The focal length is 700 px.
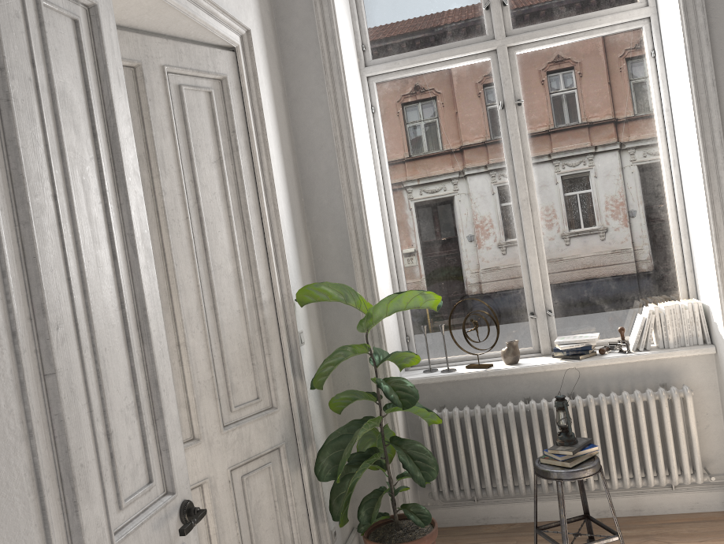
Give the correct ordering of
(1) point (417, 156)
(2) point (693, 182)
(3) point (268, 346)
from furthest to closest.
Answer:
1. (1) point (417, 156)
2. (2) point (693, 182)
3. (3) point (268, 346)

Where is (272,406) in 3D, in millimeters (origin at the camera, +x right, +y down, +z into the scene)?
(-432, 645, 3352)

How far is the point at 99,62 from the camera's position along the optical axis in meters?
2.22

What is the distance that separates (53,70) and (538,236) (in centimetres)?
306

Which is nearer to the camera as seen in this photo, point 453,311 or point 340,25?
point 340,25

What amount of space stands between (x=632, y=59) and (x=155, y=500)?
141 inches

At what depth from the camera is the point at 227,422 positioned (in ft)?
10.2

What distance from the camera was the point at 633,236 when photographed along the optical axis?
420cm

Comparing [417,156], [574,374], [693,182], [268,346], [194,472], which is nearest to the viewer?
[194,472]

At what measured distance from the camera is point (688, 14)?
3.60 meters

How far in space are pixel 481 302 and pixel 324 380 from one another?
1191 millimetres

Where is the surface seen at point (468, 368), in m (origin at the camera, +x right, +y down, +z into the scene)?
(0.65, 0.59, 4.27)

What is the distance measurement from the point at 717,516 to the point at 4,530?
147 inches

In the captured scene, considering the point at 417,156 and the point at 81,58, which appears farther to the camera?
the point at 417,156

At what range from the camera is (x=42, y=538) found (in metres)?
1.69

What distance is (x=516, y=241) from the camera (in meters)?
4.35

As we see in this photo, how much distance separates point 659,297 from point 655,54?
4.67 feet

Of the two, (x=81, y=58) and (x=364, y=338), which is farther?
(x=364, y=338)

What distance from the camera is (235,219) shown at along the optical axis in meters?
3.28

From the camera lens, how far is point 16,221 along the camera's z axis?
174 cm

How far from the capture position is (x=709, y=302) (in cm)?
387

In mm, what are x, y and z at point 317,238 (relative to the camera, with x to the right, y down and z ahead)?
(-263, -196, 4089)

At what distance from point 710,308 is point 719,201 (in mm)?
626
